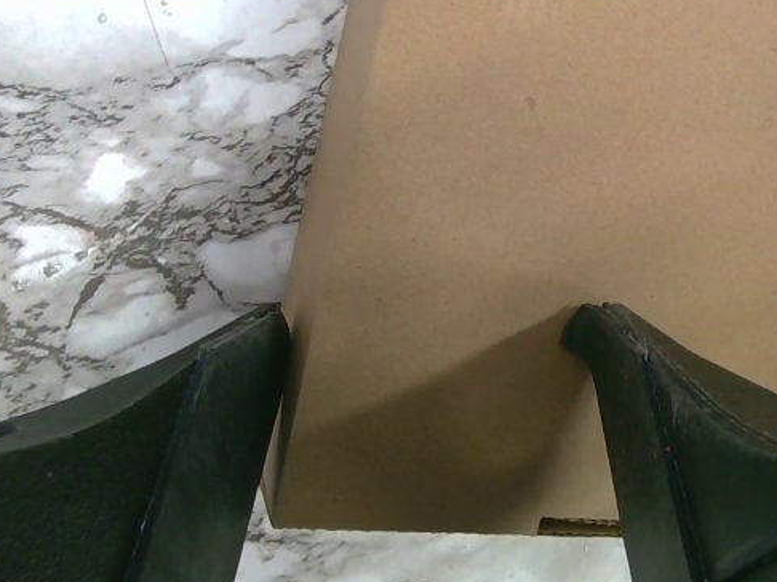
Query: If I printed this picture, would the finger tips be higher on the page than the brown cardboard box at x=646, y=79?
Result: no
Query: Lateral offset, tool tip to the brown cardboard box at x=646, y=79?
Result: right 5.1 cm
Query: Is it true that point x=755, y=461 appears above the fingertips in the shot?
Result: no
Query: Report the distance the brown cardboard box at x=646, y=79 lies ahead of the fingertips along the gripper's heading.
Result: approximately 4.6 cm
